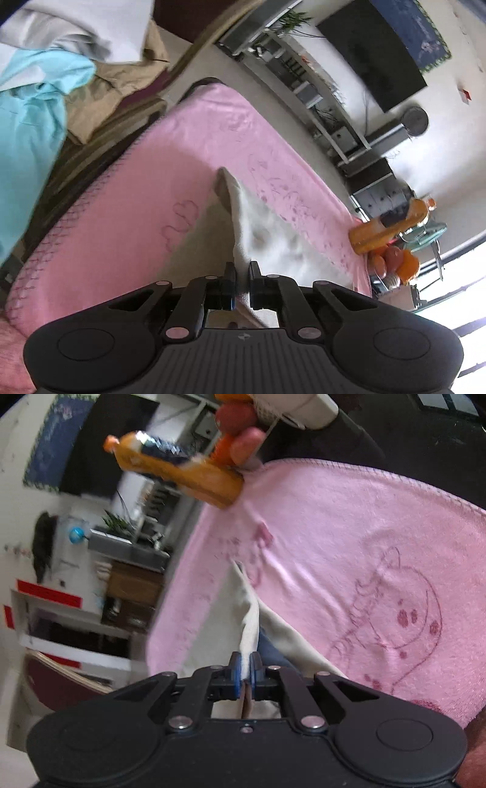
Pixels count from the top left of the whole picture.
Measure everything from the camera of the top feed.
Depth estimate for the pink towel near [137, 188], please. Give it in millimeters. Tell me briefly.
Along the camera's viewing axis, the pink towel near [137, 188] is 238 mm out.
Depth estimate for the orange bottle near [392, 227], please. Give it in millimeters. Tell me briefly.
Along the camera's viewing axis, the orange bottle near [392, 227] is 570 mm out.
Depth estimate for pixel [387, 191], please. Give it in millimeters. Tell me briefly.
Along the camera's viewing axis, pixel [387, 191] is 2161 mm out.
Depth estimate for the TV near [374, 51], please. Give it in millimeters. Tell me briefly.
Along the camera's viewing axis, the TV near [374, 51] is 1537 mm out.
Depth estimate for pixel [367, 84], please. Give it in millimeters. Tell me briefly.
Along the camera's viewing axis, pixel [367, 84] is 1805 mm out.
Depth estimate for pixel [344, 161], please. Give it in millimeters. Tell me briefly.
Along the camera's viewing axis, pixel [344, 161] is 2280 mm out.
